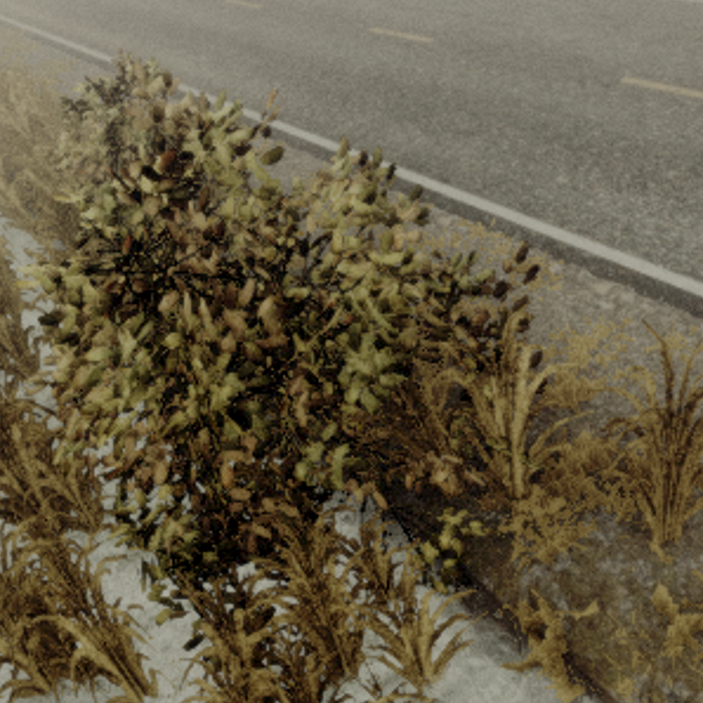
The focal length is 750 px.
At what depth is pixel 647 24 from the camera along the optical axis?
12620 mm

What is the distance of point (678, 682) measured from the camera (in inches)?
208

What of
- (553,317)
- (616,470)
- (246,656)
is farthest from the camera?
(553,317)

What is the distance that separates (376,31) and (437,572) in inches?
463

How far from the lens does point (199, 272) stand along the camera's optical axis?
455 centimetres

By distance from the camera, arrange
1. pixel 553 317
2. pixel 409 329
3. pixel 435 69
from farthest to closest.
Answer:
pixel 435 69, pixel 553 317, pixel 409 329

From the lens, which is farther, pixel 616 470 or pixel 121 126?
pixel 121 126

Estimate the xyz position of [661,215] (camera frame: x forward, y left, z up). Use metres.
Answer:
(8.57, -3.54, 1.58)

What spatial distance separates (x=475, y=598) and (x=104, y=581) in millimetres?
3350

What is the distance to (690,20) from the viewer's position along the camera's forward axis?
1249 cm

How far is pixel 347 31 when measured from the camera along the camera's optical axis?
49.5 ft

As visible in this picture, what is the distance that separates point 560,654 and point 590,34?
10.8 meters

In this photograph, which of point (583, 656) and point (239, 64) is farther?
point (239, 64)

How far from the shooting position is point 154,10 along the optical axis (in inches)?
760

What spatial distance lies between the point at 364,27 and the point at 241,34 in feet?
9.98

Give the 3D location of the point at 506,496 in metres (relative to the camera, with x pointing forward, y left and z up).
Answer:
(6.41, -1.27, -1.16)

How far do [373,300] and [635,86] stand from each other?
8.21 metres

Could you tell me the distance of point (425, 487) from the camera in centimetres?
680

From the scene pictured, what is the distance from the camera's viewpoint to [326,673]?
18.8 feet

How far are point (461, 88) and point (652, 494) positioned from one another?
27.8 feet

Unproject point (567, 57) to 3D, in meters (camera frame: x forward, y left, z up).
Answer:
(12.10, -3.56, 4.88)

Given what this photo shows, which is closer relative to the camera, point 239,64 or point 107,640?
point 107,640

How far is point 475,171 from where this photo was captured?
1012 cm
